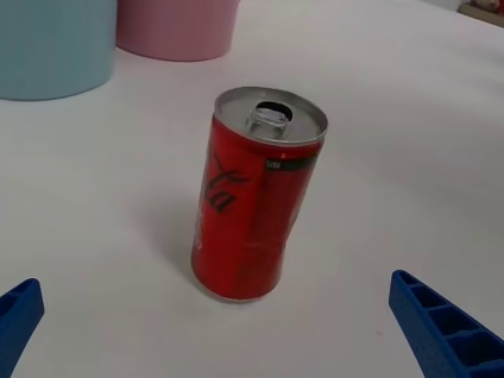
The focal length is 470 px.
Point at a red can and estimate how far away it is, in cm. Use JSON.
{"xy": [256, 193], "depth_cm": 20.5}
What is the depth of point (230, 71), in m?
0.498
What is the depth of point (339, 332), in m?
0.236
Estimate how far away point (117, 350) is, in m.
0.213
